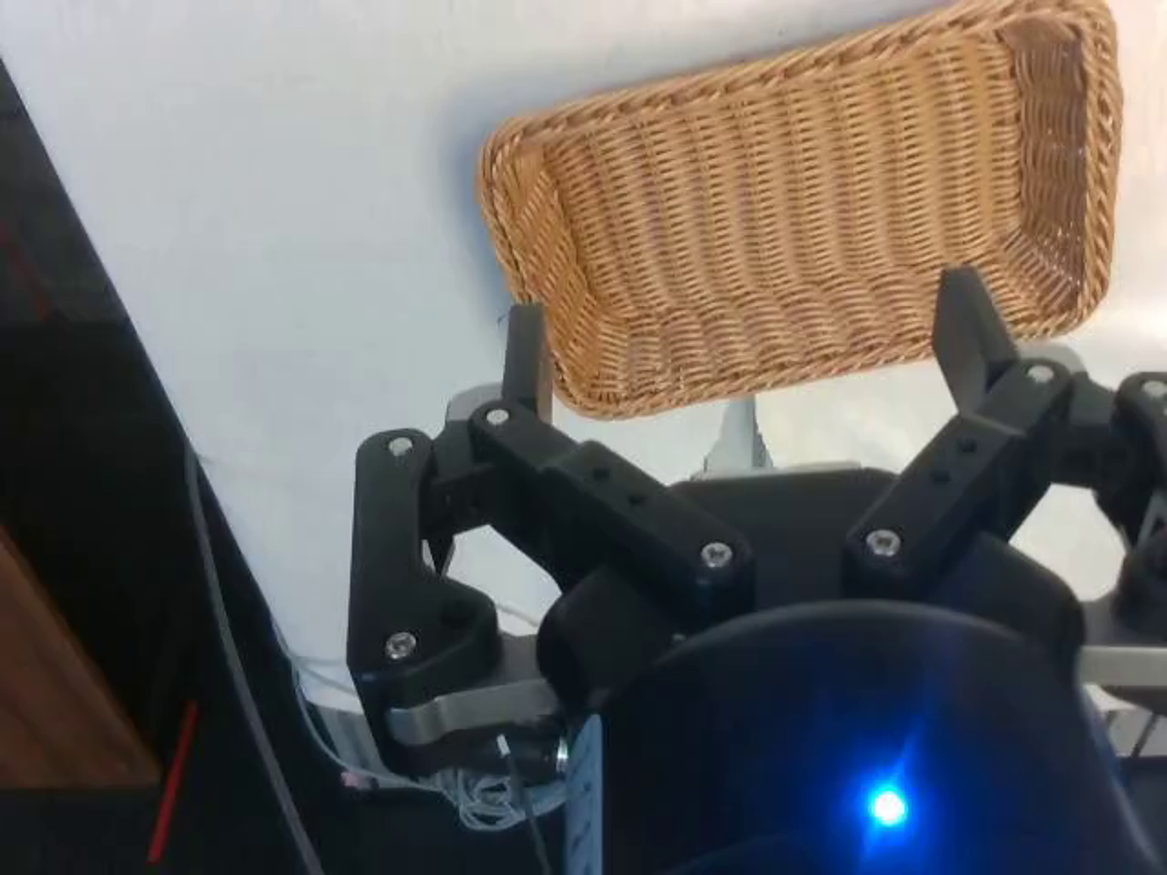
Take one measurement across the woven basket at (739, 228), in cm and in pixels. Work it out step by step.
Actual size ~ 29.8 cm
Edges: (504, 266), (1118, 147)
Size in pixels = sqrt((1118 - 504)**2 + (266 - 147)**2) = 625 px
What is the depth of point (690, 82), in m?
0.497
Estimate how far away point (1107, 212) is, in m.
0.546
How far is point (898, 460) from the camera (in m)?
0.754
